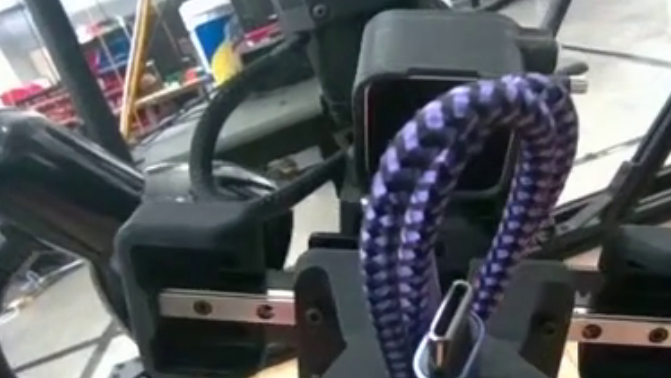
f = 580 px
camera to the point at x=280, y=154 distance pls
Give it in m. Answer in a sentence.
The distance from the camera to the point at x=280, y=154 is 0.93 metres.
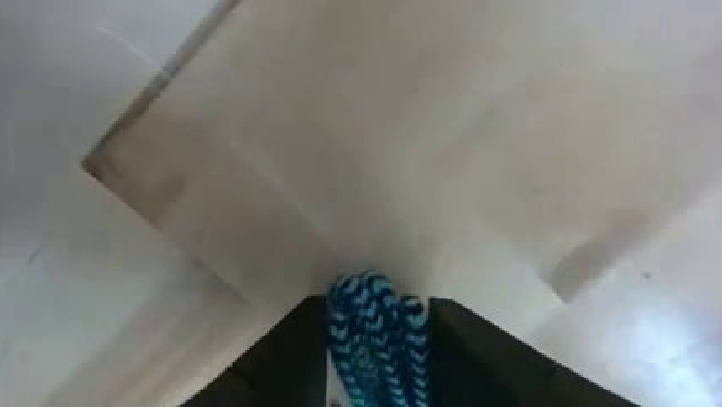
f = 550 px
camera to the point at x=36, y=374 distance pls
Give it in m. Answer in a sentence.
The distance from the camera to the point at x=36, y=374 is 0.11 metres.
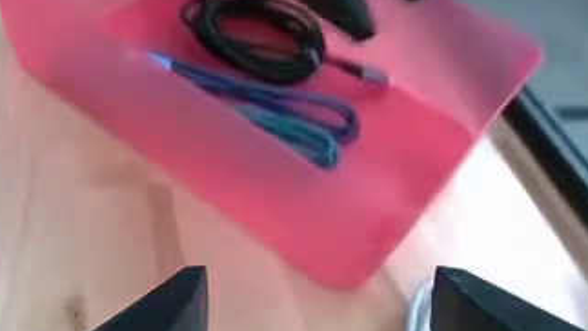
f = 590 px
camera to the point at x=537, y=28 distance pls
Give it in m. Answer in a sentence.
The distance from the camera to the point at x=537, y=28 is 2.41 metres.
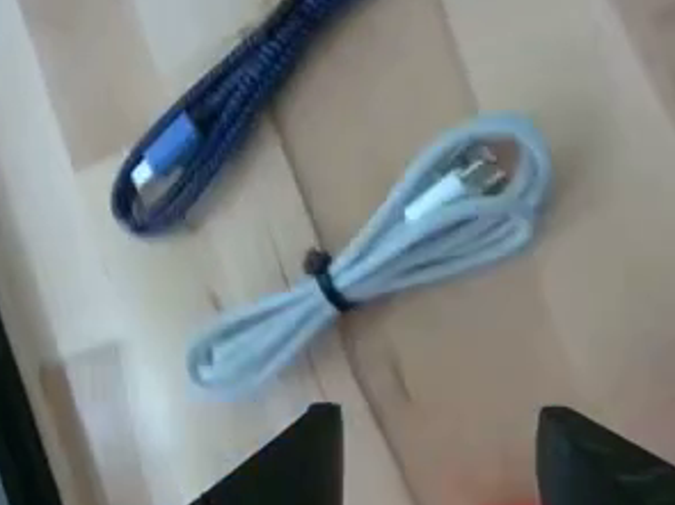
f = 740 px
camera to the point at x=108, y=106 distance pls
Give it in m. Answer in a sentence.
The distance from the camera to the point at x=108, y=106 is 0.24 metres.
